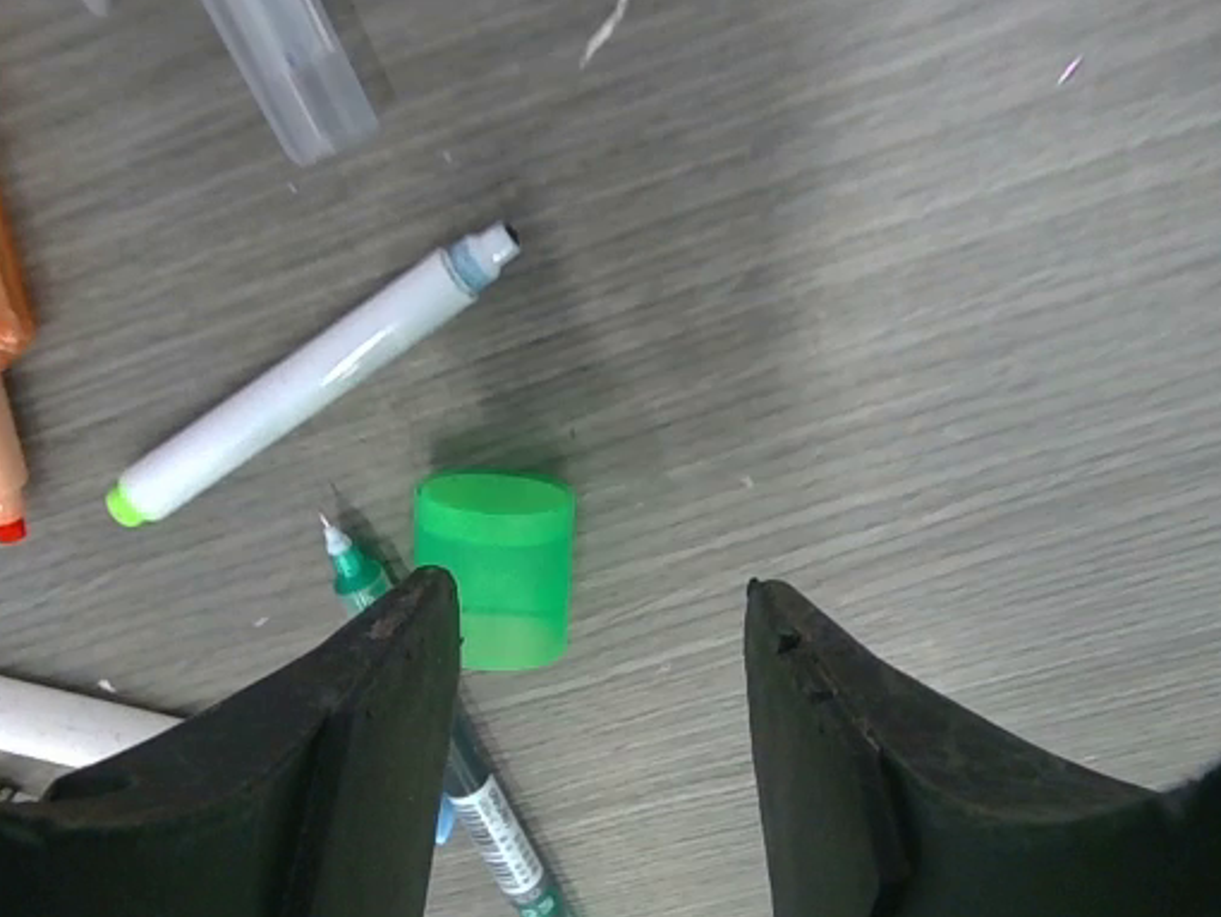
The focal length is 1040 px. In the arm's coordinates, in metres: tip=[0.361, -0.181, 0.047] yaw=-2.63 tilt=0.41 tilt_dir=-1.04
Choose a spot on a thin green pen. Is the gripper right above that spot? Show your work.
Thin green pen: pixel (499, 836)
Where the gripper would land: (601, 489)
Error right in the picture ~ -0.021 m
Error up in the picture ~ -0.076 m
Picture right, in the arm's axes = (cos(yaw), sin(yaw)) = (cos(-2.63), sin(-2.63)) = (-0.872, -0.490)
Picture up, in the arm's axes = (-sin(yaw), cos(yaw)) = (0.490, -0.872)
Move = error right * picture right + error up * picture up = -0.021 * (-0.872, -0.490) + (-0.076) * (0.490, -0.872) = (-0.019, 0.077) m
Target = tip + move = (0.361, -0.181) + (-0.019, 0.077) = (0.342, -0.104) m
Length of the move = sqrt((-0.019)**2 + 0.077**2) = 0.079 m
Lined up (within 0.02 m)? 0.079 >= 0.02, so no
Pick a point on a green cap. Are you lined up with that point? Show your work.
Green cap: pixel (491, 515)
Where the gripper would land: (601, 489)
Error right in the picture ~ -0.017 m
Error up in the picture ~ 0.004 m
Picture right, in the arm's axes = (cos(yaw), sin(yaw)) = (cos(-2.63), sin(-2.63)) = (-0.872, -0.490)
Picture up, in the arm's axes = (-sin(yaw), cos(yaw)) = (0.490, -0.872)
Move = error right * picture right + error up * picture up = -0.017 * (-0.872, -0.490) + 0.004 * (0.490, -0.872) = (0.017, 0.005) m
Target = tip + move = (0.361, -0.181) + (0.017, 0.005) = (0.378, -0.176) m
Length of the move = sqrt(0.017**2 + 0.005**2) = 0.018 m
Lined up (within 0.02 m)? 0.018 < 0.02, so yes
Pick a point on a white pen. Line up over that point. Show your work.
White pen: pixel (434, 288)
Where the gripper would land: (601, 489)
Error right in the picture ~ -0.025 m
Error up in the picture ~ 0.038 m
Picture right, in the arm's axes = (cos(yaw), sin(yaw)) = (cos(-2.63), sin(-2.63)) = (-0.872, -0.490)
Picture up, in the arm's axes = (-sin(yaw), cos(yaw)) = (0.490, -0.872)
Move = error right * picture right + error up * picture up = -0.025 * (-0.872, -0.490) + 0.038 * (0.490, -0.872) = (0.040, -0.021) m
Target = tip + move = (0.361, -0.181) + (0.040, -0.021) = (0.401, -0.202) m
Length of the move = sqrt(0.040**2 + (-0.021)**2) = 0.045 m
Lined up before moving (within 0.02 m)? 0.045 >= 0.02, so no
